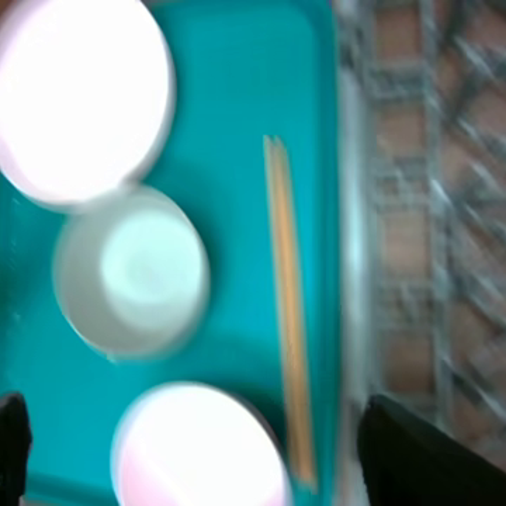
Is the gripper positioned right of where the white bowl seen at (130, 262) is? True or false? true
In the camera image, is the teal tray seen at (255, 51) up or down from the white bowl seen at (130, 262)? up
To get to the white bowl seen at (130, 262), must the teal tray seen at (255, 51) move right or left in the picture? left
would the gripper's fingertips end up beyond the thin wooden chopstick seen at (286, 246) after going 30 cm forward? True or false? true
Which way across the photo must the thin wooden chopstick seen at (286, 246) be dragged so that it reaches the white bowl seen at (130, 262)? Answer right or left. left
